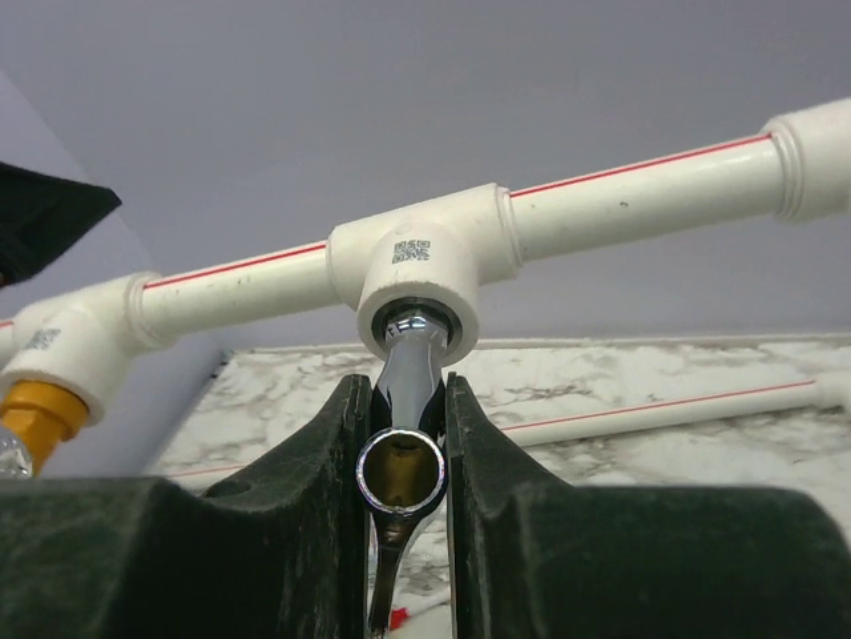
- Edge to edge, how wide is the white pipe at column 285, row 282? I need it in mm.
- Something like 22 mm.
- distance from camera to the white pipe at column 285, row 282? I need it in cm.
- 18.2 cm.
